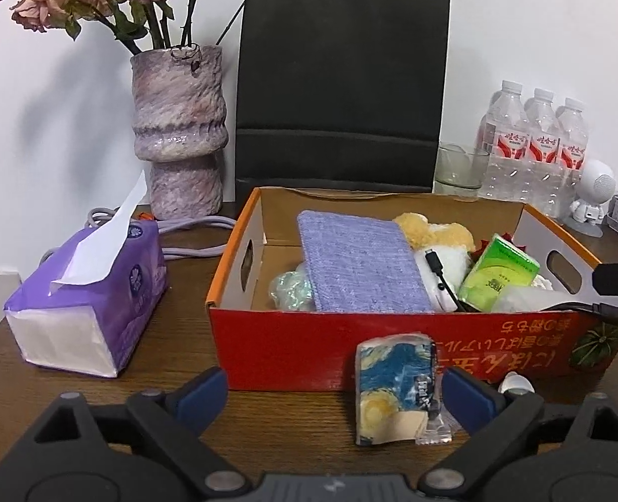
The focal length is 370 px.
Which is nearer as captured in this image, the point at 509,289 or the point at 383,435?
the point at 383,435

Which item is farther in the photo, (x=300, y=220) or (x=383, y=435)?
(x=300, y=220)

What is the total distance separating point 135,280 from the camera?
0.930 ft

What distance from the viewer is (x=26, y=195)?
0.607 metres

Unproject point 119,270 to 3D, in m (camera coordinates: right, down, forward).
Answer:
(-0.143, 0.012, 0.258)

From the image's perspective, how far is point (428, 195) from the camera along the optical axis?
0.411m

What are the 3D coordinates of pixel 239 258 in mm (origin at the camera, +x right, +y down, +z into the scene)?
(-56, 5, 295)

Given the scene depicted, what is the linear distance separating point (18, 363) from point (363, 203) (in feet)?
1.288

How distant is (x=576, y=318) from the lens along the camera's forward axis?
0.211 meters

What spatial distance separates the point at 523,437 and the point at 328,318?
14.5cm

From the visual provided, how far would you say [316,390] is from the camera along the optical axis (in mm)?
240

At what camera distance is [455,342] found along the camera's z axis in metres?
0.219

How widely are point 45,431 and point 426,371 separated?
0.199m

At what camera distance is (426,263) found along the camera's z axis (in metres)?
0.315

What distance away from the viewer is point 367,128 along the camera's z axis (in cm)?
44.7

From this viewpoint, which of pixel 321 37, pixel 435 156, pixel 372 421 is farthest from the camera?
pixel 435 156

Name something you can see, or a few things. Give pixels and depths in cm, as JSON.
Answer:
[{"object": "red box", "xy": [288, 344], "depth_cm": 21.8}, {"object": "worktop", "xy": [175, 342], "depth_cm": 28.9}, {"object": "starry tissue pack", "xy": [397, 388], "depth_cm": 20.6}]

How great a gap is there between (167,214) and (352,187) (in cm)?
25.9
